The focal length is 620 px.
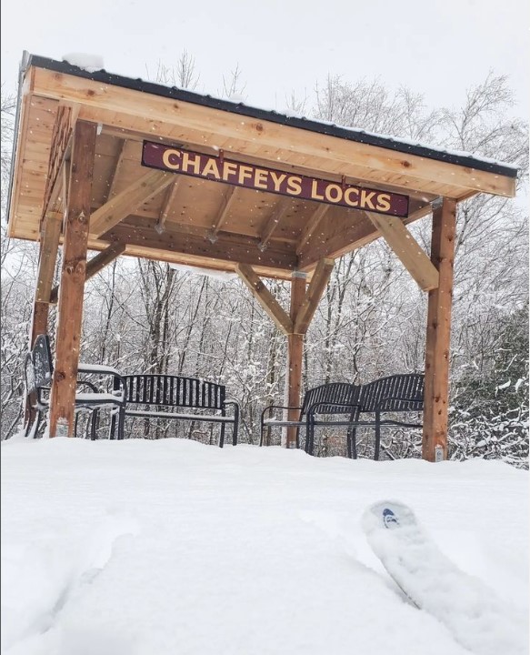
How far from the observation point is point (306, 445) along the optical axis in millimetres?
6547

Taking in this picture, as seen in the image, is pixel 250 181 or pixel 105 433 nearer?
pixel 250 181

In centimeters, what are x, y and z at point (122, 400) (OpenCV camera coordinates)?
(-125, 64, 546)

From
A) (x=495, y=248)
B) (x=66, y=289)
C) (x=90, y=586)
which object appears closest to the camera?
(x=90, y=586)

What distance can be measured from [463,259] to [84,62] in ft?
33.2

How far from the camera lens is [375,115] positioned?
1402 cm

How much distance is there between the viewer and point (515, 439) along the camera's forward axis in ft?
34.8

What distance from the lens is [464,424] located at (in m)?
11.0

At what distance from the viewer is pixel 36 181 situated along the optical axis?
22.7 feet

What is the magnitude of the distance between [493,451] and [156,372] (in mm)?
6781

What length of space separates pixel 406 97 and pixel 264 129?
34.8 ft

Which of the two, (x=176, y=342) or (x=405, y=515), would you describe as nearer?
(x=405, y=515)

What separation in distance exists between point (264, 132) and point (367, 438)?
10.1 m

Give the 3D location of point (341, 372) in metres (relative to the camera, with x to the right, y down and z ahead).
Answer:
(1.72, 1.02, 14.09)

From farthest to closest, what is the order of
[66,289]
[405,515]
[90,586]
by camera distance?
[66,289] > [405,515] > [90,586]

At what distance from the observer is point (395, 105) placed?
46.8 ft

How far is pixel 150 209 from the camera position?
793 centimetres

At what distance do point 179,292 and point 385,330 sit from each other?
5.40 m

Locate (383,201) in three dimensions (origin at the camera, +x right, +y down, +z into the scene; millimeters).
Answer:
(1118, -1191, 5902)

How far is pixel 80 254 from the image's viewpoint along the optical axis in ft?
15.8

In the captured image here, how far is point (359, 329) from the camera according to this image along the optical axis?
522 inches

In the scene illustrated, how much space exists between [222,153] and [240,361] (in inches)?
383
